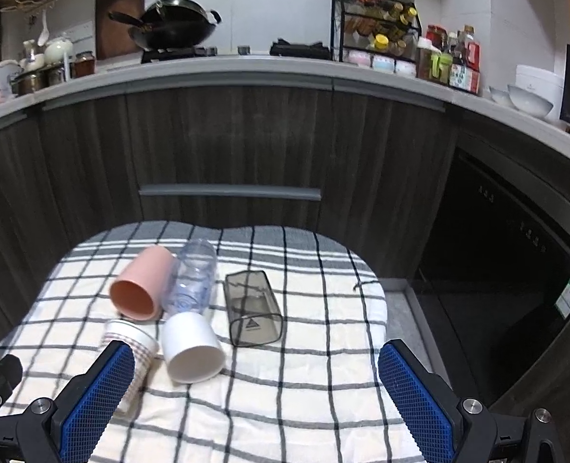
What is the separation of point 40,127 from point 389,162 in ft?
3.897

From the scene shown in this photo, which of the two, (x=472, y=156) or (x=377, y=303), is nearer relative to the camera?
(x=377, y=303)

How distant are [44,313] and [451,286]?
1.010 metres

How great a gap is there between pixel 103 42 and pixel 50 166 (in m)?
0.737

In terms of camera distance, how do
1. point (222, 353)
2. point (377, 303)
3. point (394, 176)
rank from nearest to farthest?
1. point (222, 353)
2. point (377, 303)
3. point (394, 176)

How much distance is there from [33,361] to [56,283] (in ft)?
0.575

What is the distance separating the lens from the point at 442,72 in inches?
32.27

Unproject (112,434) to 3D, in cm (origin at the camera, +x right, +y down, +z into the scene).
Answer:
(-18.2, 21.6, 21.9)

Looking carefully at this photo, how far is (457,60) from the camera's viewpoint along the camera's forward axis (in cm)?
73.6

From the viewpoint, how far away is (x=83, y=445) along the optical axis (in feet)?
0.172

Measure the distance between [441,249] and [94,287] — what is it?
3.144ft

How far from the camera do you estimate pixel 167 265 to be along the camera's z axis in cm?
41.4

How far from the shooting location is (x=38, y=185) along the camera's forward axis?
2.531 feet

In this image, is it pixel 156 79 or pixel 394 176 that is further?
pixel 394 176

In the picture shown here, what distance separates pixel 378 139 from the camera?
82.2 cm

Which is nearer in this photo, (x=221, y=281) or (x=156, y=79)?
(x=221, y=281)

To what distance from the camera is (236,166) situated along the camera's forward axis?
0.868m

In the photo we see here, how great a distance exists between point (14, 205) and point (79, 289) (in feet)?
1.996

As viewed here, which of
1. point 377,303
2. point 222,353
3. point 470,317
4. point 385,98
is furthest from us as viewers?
point 385,98

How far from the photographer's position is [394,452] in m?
0.237

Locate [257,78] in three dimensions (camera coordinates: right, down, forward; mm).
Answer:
(-65, -421, 727)

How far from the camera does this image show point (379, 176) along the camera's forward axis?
885 mm

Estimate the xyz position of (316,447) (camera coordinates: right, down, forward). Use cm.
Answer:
(3.9, 22.1, 24.5)
